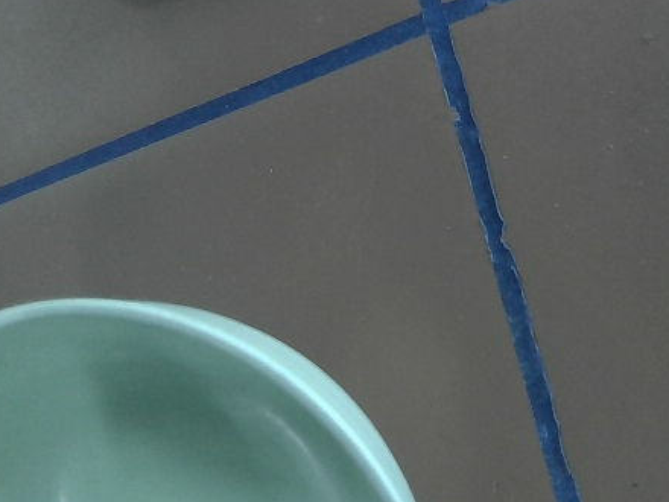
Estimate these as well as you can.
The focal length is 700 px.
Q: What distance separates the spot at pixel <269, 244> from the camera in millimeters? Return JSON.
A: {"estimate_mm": 352}
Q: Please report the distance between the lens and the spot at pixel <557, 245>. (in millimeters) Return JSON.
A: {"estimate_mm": 294}
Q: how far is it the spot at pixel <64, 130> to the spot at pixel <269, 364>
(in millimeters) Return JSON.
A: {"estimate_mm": 278}
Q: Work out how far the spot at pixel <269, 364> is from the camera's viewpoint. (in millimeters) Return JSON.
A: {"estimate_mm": 183}
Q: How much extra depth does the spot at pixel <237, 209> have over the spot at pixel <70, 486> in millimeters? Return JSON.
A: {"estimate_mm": 156}
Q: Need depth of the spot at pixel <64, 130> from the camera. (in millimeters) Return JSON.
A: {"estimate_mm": 404}
